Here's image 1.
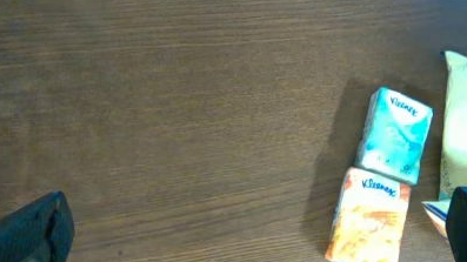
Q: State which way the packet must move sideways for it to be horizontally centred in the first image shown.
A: left
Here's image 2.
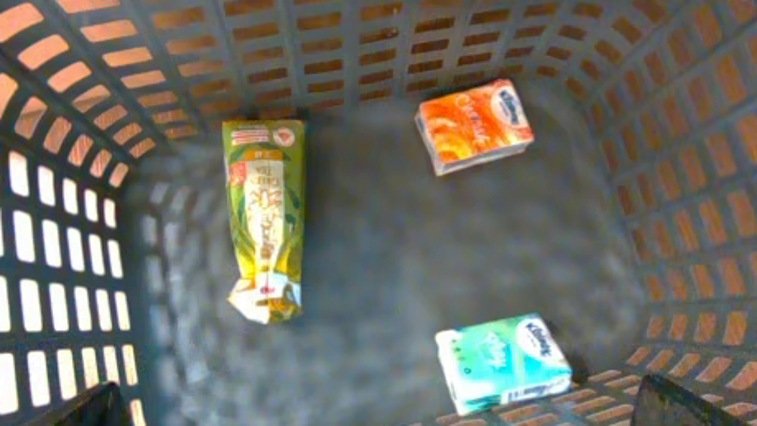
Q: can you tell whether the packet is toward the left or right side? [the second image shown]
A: left
